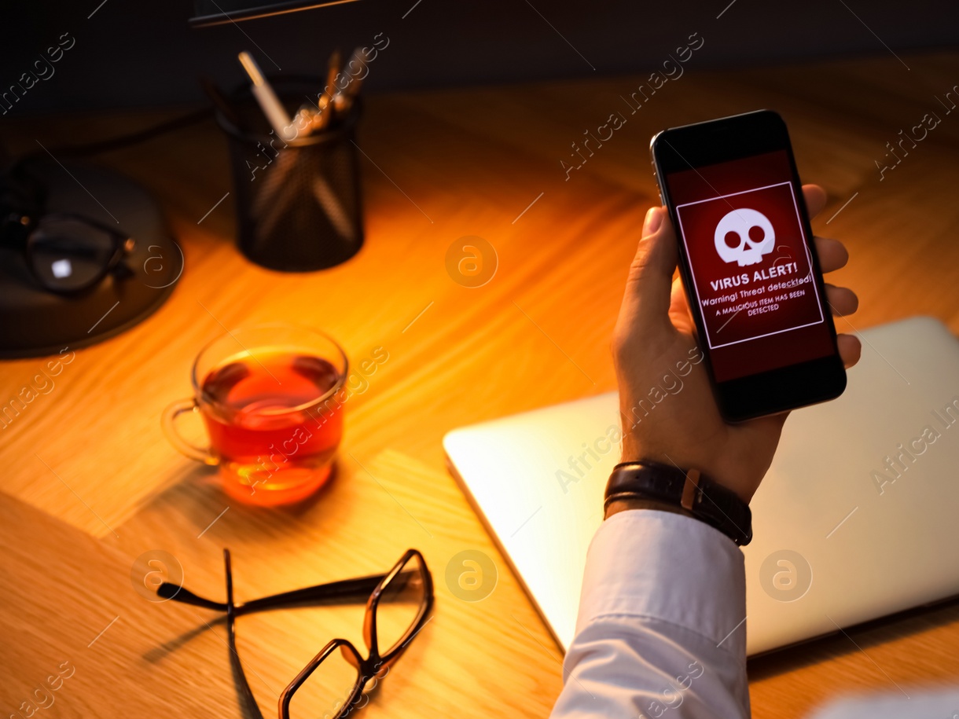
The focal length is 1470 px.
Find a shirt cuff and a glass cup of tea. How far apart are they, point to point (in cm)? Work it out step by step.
Shirt cuff: pixel (666, 576), depth ≈ 69.7 cm
Glass cup of tea: pixel (267, 411), depth ≈ 76.0 cm
Gap across the image ≈ 22.0 cm
Depth gap = 76.0 - 69.7 = 6.3 cm
Straight-line distance = √(gap across the image² + depth gap²) = √(22.0² + 6.3²) = 22.9 cm
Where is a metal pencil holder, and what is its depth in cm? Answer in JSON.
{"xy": [293, 184], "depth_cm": 88.2}
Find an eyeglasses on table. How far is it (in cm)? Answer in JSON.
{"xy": [339, 654], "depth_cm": 73.3}
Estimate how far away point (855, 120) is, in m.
1.09
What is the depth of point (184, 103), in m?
1.06
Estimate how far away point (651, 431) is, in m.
0.76
